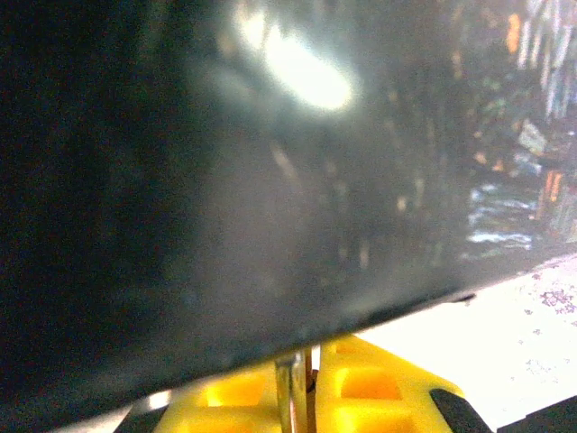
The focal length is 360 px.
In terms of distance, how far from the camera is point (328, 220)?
0.061 metres

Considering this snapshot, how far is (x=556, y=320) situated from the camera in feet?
1.879

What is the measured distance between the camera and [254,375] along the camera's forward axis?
68 millimetres

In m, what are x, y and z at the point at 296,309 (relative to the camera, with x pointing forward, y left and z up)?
(0.064, -0.001, -0.017)

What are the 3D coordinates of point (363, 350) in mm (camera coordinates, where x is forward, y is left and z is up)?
(76, -15, -29)

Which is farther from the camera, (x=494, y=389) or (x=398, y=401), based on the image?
(x=494, y=389)

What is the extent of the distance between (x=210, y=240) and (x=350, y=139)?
0.095 ft

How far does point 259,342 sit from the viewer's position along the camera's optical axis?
0.062m

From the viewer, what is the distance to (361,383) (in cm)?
7.0

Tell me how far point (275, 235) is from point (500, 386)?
59.8 cm

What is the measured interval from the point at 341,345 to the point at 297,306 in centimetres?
2.2

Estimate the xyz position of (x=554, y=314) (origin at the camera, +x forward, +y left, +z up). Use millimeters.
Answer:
(576, -432, -160)

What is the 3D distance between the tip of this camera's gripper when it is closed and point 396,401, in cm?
3.9

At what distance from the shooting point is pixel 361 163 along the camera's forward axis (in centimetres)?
6.2

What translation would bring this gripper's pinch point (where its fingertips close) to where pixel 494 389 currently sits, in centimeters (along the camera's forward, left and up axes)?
(39.1, -27.8, -20.3)

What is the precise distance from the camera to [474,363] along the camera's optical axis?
0.394 metres

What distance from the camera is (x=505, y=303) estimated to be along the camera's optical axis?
45.2cm

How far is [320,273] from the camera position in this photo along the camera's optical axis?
0.209 ft

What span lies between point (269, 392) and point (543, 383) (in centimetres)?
69.0

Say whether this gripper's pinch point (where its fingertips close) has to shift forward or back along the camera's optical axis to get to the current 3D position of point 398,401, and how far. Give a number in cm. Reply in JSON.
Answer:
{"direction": "back", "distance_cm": 3.5}

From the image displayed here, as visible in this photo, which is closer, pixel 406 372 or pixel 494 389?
pixel 406 372

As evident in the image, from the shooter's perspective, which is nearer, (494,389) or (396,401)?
(396,401)

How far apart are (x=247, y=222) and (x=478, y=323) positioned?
0.402 meters

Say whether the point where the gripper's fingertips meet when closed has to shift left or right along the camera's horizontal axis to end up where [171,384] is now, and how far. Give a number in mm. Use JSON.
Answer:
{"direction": "left", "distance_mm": 21}
